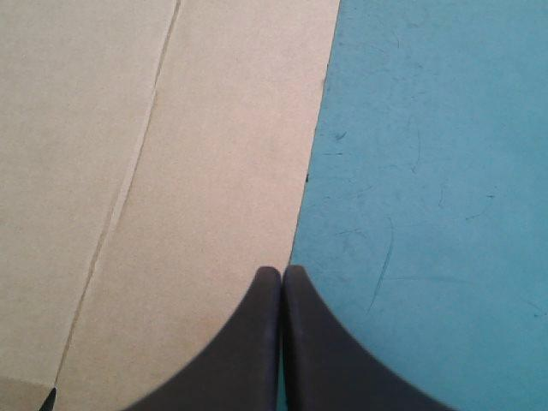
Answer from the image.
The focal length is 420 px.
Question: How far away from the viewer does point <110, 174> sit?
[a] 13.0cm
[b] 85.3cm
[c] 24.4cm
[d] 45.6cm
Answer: c

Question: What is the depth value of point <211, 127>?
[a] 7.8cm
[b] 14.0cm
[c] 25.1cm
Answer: c

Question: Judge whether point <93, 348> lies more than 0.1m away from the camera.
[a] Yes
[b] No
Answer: a

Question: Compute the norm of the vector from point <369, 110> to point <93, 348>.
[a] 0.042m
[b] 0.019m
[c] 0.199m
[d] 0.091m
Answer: c

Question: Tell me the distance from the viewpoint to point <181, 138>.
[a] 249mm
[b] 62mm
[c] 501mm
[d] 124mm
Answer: a

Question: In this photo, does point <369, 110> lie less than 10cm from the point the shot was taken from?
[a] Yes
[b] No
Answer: b

